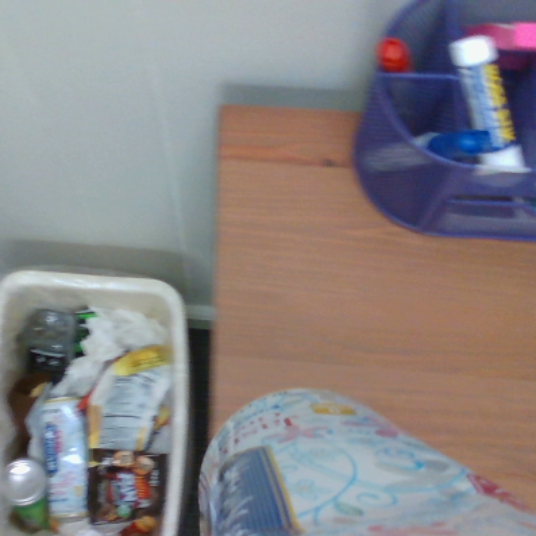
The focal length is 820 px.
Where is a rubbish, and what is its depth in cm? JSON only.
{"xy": [24, 475], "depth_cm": 92.2}
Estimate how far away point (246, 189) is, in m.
0.546
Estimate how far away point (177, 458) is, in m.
0.875
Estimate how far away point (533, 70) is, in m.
0.495
